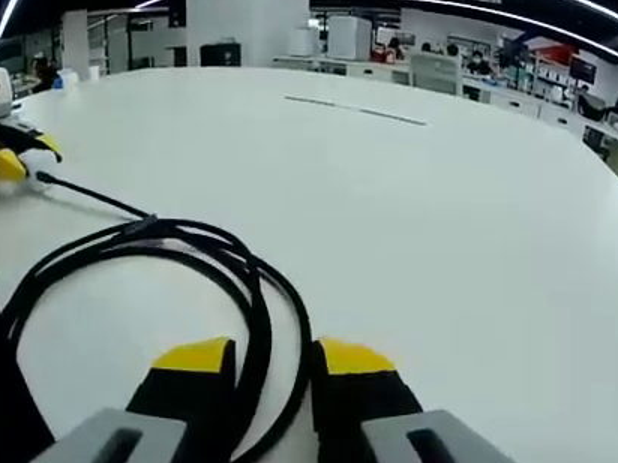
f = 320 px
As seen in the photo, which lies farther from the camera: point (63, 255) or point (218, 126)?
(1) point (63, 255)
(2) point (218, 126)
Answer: 2
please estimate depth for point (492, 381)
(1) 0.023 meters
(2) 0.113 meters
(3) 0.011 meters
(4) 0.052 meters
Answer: 2
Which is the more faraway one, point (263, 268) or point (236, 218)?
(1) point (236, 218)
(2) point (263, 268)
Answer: 1
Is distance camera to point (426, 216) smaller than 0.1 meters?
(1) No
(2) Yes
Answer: 1
